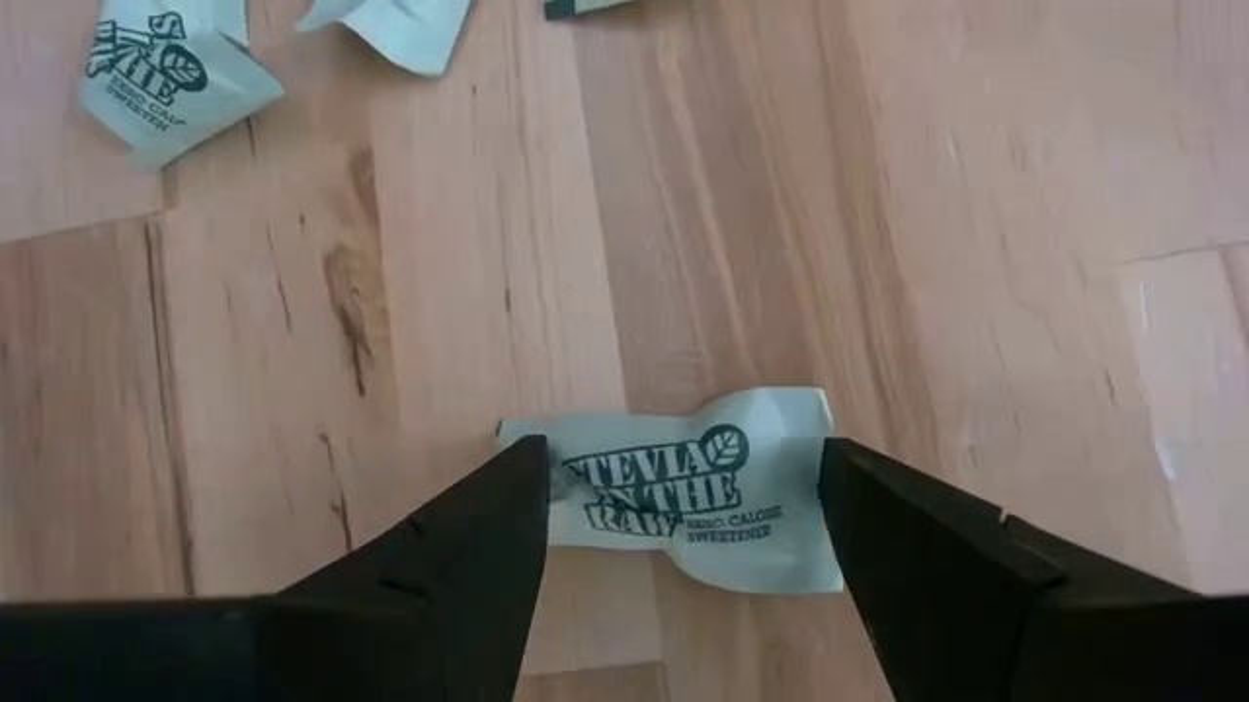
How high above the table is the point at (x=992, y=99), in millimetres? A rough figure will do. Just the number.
0
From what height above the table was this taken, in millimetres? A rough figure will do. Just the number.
121
